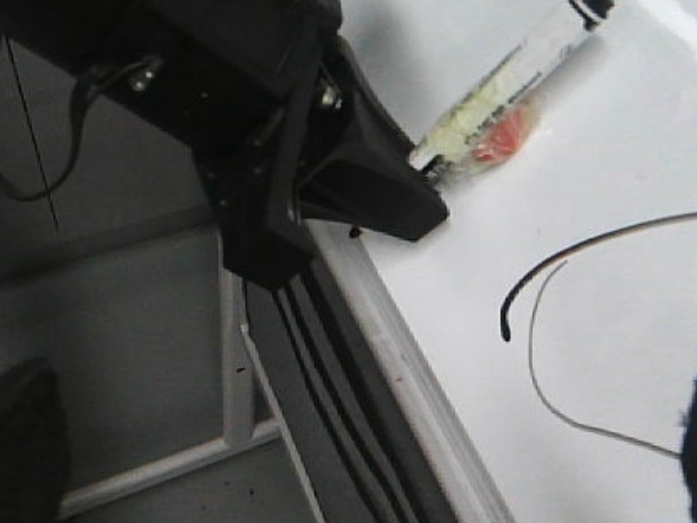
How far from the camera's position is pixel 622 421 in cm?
27.3

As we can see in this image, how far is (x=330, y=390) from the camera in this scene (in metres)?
0.542

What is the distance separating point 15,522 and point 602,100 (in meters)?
0.244

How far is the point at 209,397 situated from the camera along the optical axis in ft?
4.215

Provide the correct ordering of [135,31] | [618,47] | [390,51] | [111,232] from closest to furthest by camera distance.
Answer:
[135,31] < [618,47] < [390,51] < [111,232]

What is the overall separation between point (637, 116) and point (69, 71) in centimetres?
18.8

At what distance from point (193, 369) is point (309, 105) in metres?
1.094

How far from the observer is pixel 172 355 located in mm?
1321

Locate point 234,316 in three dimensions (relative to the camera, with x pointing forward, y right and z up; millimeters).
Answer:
(855, -116, -56)

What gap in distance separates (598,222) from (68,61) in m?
0.183

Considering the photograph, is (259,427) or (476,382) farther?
(259,427)

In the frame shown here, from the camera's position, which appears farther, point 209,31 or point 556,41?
point 556,41

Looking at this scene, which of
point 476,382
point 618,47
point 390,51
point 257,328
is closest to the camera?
point 618,47

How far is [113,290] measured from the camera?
1.383 meters

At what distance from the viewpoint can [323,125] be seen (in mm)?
278

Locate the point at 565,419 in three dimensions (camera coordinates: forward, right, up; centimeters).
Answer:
(28.7, 7.5, -5.4)

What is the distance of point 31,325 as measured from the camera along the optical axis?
1336 mm

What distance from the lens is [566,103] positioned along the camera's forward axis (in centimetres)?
29.9

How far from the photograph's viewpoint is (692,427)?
116mm

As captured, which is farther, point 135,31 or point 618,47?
point 618,47

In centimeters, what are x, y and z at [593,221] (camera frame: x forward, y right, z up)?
(28.7, 8.7, 1.4)

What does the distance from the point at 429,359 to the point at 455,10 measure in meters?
0.146

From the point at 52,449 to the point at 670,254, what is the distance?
21.3cm
